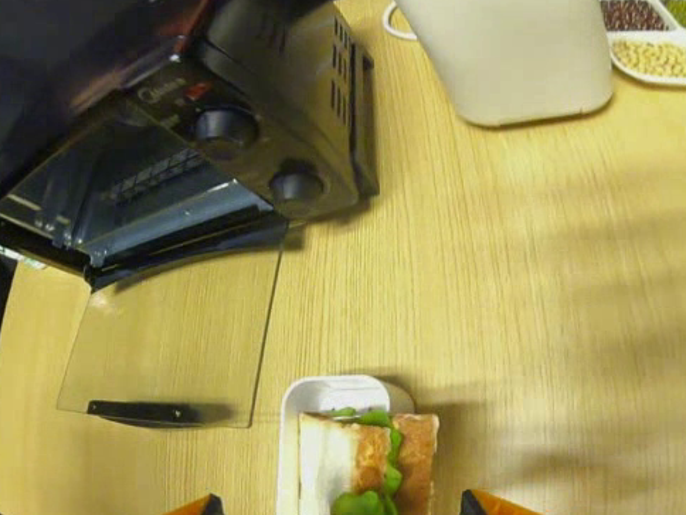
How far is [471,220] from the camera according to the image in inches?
11.46

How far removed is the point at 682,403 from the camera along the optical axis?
182mm

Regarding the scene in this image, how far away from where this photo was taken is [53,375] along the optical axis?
1.515 ft

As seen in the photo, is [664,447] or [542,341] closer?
[664,447]

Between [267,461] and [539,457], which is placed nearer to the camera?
[539,457]

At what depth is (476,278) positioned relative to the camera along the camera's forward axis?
27.2 cm

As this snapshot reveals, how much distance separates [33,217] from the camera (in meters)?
0.375

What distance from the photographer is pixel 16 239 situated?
1.176ft

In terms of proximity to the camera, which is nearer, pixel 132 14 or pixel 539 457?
pixel 539 457

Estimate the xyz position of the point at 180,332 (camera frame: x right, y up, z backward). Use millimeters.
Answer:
(-139, -71, -375)

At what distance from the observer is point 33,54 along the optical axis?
642 mm

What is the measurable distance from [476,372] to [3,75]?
3.340 feet

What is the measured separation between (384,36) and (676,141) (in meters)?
0.313

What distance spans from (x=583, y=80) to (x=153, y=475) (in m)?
0.467

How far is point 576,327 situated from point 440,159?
16.6 cm

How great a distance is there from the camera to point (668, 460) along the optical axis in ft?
0.564

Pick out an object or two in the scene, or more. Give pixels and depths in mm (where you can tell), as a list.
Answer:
- small white tray [309, 399]: 251 mm
- table [617, 325]: 220 mm
- white toaster [503, 13]: 212 mm
- toaster oven [184, 148]

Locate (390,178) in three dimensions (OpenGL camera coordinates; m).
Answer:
(0.035, 0.068, -0.341)
